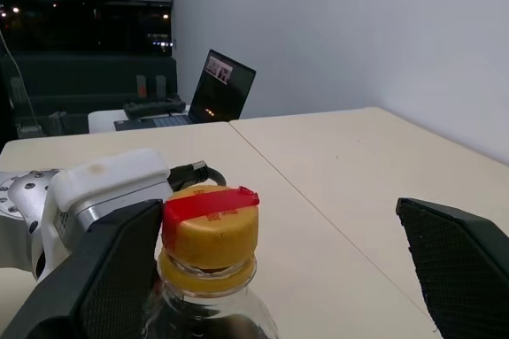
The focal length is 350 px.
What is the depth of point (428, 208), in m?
0.088
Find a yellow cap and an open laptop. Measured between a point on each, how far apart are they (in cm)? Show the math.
Yellow cap: at (211, 223), depth ≈ 9.2 cm
Open laptop: at (219, 84), depth ≈ 94.0 cm
Offset in the image plane ≈ 26.0 cm
Depth offset = 94.0 − 9.2 = 84.8 cm
Total distance = √(offset in the image plane² + depth offset²) = √(26.0² + 84.8²) = 88.7 cm
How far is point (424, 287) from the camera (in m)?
0.090
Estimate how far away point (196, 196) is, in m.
0.106
